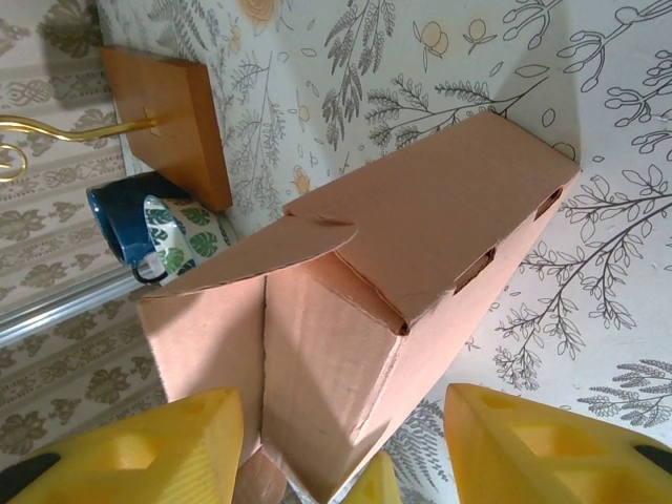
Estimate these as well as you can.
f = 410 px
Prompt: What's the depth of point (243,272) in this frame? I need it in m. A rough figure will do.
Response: about 0.09 metres

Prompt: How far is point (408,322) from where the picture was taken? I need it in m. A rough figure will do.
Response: about 0.09 metres

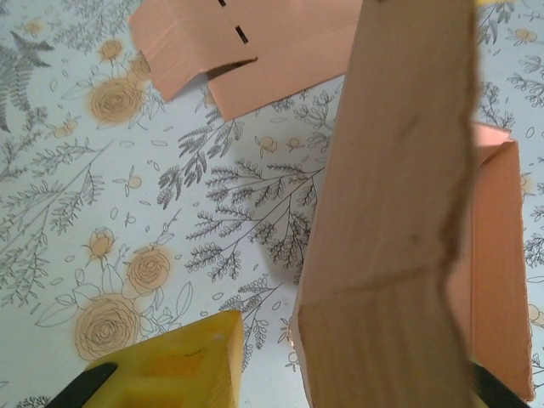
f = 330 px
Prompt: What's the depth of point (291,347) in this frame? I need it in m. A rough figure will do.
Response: about 0.19 metres

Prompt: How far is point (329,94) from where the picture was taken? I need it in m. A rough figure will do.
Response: about 0.26 metres

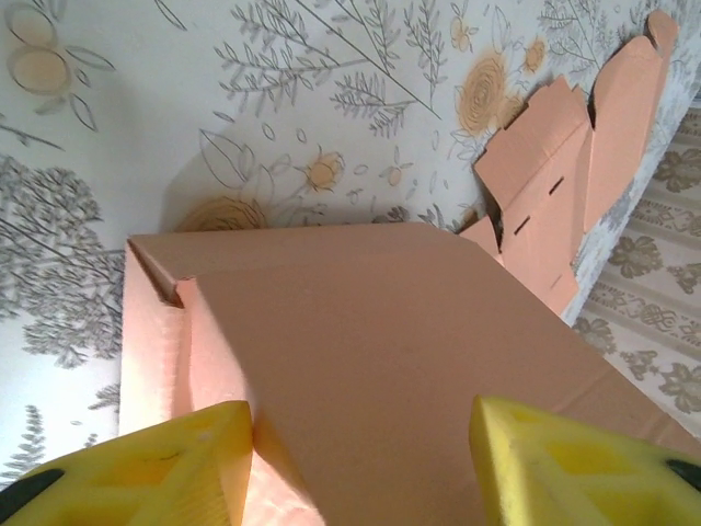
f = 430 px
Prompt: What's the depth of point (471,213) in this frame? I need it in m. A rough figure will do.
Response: about 0.29 metres

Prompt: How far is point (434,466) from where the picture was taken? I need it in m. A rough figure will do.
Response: about 0.10 metres

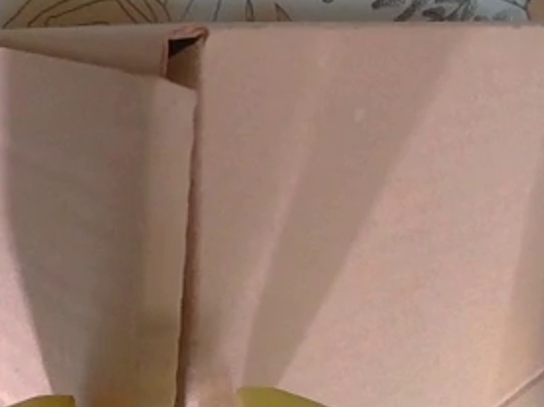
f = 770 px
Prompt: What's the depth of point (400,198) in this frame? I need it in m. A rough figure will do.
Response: about 0.12 metres

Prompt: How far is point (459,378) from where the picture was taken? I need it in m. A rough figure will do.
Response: about 0.15 metres

